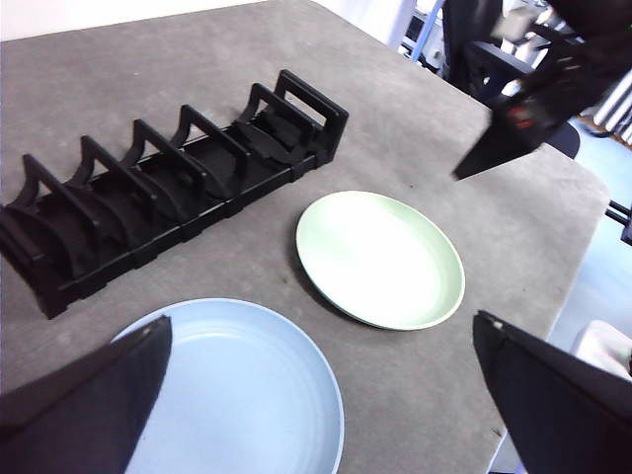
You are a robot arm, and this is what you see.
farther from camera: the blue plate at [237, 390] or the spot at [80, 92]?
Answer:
spot at [80, 92]
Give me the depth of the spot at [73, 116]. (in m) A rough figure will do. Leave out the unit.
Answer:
0.56
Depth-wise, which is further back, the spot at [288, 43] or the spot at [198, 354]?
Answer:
spot at [288, 43]
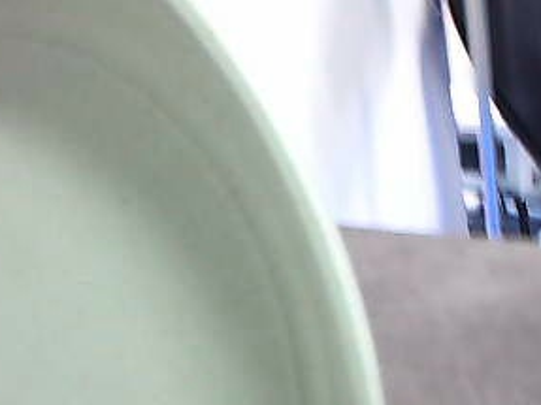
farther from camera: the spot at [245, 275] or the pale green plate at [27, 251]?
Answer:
pale green plate at [27, 251]
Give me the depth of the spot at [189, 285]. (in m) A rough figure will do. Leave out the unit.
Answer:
0.16
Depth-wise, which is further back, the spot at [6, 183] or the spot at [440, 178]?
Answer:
spot at [440, 178]
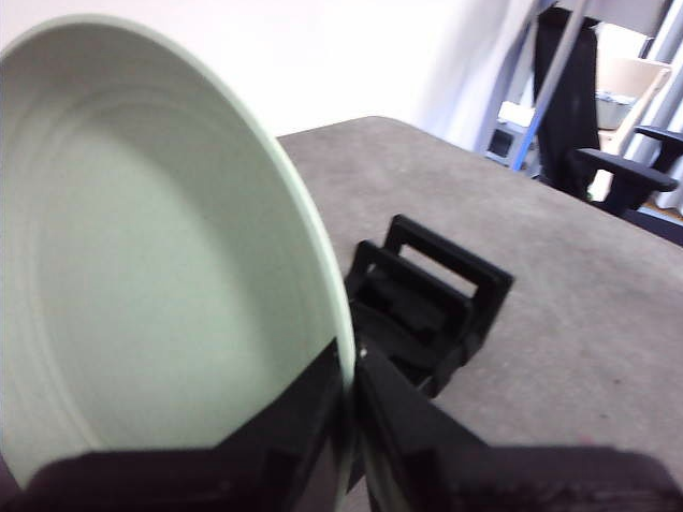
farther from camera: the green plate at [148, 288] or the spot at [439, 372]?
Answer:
spot at [439, 372]
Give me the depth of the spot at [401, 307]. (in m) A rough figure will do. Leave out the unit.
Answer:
0.42
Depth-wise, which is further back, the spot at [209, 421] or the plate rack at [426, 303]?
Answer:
plate rack at [426, 303]
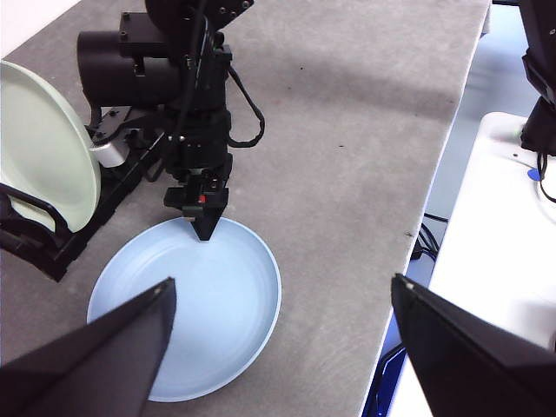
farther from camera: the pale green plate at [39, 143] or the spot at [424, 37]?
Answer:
spot at [424, 37]
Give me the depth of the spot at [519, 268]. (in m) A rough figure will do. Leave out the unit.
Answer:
0.43
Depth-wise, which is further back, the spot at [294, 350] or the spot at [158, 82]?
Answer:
spot at [294, 350]
